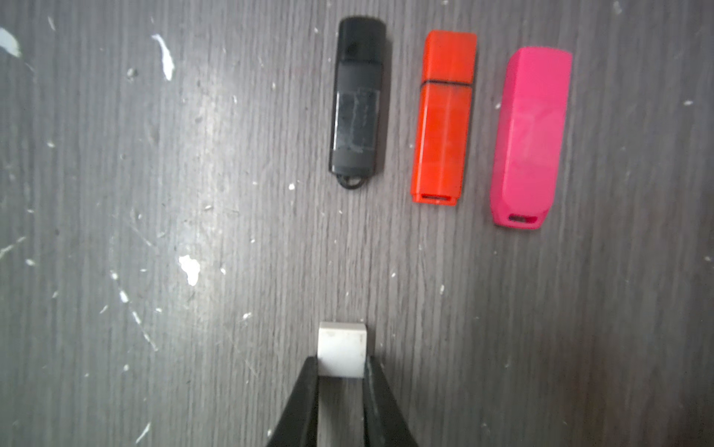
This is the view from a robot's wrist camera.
What width must the gripper clear to close on the white cap? In millimeters, please.
18 millimetres

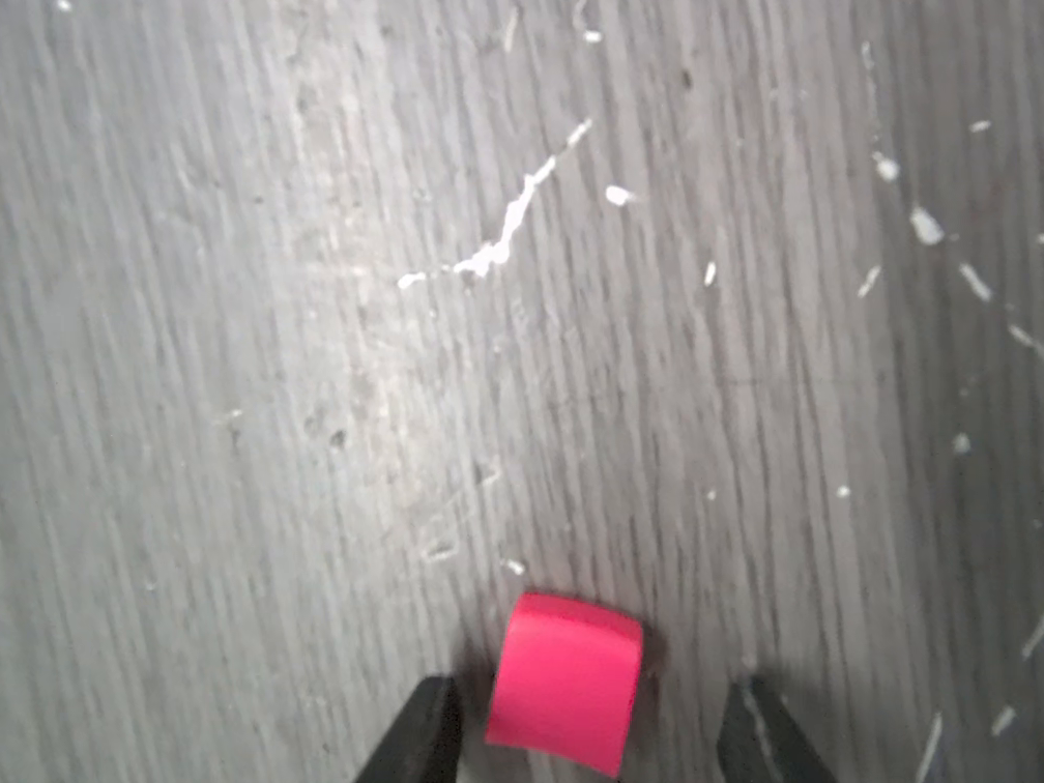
What width must the gripper clear to close on the small pink usb cover? In millimeters, please.
18 millimetres

